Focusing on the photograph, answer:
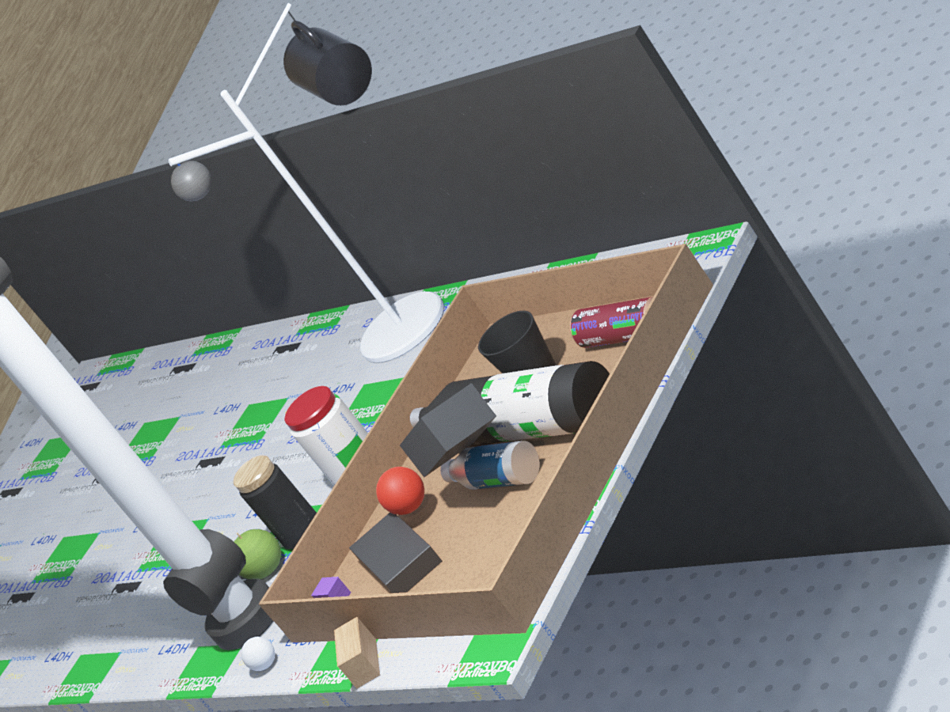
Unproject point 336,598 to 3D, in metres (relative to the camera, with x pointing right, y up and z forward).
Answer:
(-0.169, -0.297, 2.678)

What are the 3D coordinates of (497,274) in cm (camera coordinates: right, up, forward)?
(3.4, 12.1, 325.9)

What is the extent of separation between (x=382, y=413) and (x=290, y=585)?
0.955 feet

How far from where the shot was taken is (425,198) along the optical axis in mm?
3209

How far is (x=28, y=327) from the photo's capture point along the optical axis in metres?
2.649

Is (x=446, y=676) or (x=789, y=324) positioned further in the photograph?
(x=789, y=324)

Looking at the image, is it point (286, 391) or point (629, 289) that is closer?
point (629, 289)

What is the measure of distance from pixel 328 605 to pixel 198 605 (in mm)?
230

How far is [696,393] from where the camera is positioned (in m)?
3.263

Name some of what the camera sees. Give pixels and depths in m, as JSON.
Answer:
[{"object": "cup", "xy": [515, 344], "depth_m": 2.887}]

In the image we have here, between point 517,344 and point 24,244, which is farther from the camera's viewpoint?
point 24,244

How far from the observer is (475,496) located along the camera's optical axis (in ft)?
9.250

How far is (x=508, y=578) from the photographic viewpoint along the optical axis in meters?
2.527

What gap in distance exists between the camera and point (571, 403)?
2.722 m

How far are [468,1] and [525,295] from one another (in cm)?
316.0

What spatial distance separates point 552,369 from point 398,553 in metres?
0.303

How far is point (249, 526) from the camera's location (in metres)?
3.104

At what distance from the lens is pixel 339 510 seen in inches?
113.71
